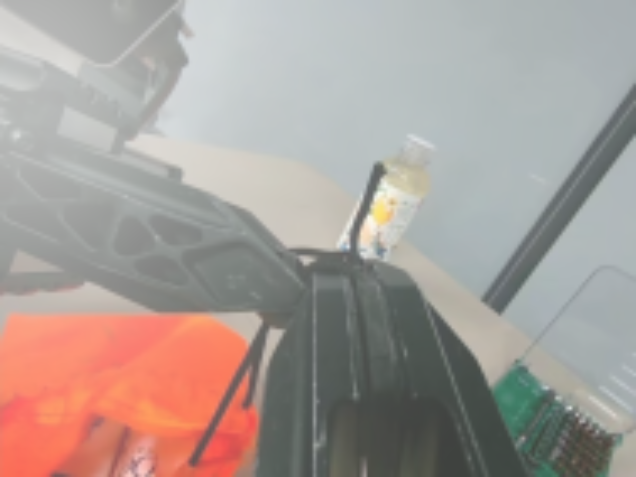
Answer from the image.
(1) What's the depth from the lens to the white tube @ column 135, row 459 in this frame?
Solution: Approximately 18.5 cm
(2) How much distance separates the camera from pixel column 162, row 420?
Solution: Approximately 19.7 cm
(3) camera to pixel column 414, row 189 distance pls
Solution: Approximately 44.9 cm
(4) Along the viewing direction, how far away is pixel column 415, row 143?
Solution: Approximately 45.3 cm
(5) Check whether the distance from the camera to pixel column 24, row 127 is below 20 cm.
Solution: Yes
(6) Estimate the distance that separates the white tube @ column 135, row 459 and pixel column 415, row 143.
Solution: Approximately 40.0 cm
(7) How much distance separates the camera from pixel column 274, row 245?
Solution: Approximately 9.1 cm
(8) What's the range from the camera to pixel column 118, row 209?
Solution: Approximately 8.2 cm
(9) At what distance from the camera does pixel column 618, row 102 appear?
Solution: Approximately 67.2 cm
